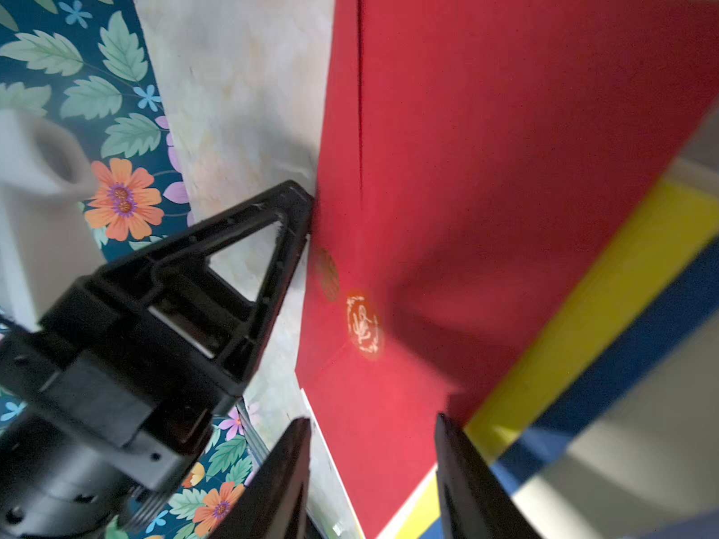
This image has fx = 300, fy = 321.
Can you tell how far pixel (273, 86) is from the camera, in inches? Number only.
6

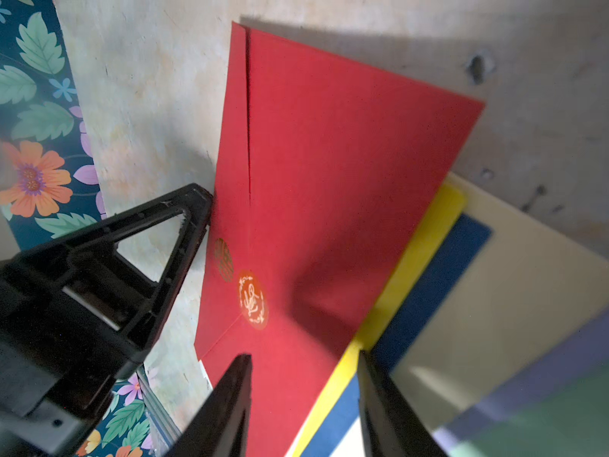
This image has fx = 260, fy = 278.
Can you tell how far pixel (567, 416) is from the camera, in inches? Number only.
3

